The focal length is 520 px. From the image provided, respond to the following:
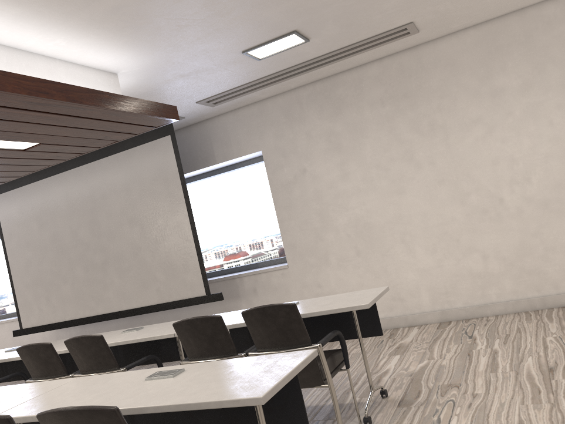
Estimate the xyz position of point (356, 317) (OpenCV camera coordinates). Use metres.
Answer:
(0.51, 0.72, 3.58)

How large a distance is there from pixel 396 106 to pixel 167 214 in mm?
2919

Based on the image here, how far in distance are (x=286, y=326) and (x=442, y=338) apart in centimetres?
244

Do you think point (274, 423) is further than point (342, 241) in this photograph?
No

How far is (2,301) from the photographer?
9.02 m

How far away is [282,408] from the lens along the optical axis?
2468mm

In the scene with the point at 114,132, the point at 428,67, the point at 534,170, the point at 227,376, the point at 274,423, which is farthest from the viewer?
the point at 428,67

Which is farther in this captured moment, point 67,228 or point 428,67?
point 67,228

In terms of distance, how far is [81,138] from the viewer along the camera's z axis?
434 cm

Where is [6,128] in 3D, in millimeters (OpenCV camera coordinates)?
(-1924, -578, 3616)

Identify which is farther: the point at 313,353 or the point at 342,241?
the point at 342,241

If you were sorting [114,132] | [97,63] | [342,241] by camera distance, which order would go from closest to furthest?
[97,63] < [114,132] < [342,241]

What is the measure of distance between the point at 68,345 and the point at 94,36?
2198 millimetres

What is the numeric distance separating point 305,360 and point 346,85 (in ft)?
13.8

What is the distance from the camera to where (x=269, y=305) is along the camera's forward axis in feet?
10.1

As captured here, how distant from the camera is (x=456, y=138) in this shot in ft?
17.8

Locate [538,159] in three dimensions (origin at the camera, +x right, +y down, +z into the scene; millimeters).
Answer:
(2520, -516, 5120)

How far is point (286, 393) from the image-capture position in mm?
2455

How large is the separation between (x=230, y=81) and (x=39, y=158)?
195cm

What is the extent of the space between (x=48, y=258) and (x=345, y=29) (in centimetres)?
501

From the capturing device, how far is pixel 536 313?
16.6 ft

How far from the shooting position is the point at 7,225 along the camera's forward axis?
7319 millimetres

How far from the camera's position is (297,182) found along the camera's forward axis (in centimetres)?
618
